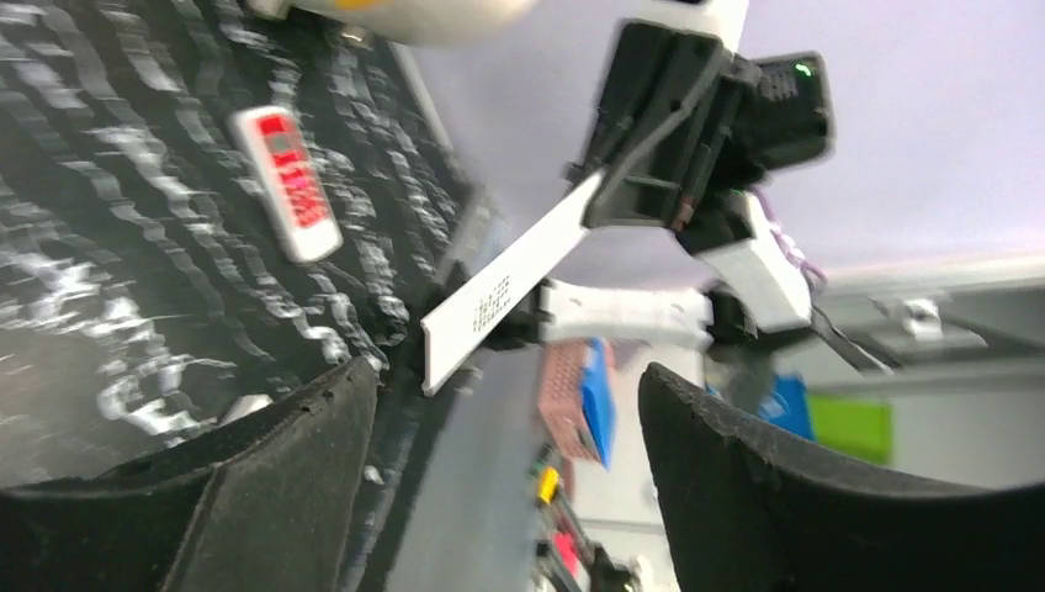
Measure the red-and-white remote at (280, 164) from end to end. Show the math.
Real size ≈ 13.7 cm
Endpoints: (256, 107), (321, 259)
Size in the image = √((321 - 256)² + (259 - 107)²) = 165 px
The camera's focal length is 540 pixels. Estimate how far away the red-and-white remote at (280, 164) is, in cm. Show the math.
Depth = focal length · real size / size in the image = 540 · 13.7 / 165 = 44.8 cm
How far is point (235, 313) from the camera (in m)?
0.41
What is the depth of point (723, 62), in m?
0.28
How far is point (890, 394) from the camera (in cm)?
278.2
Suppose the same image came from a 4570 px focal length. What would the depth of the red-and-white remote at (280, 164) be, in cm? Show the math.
Depth = focal length · real size / size in the image = 4570 · 13.7 / 165 = 379.4 cm
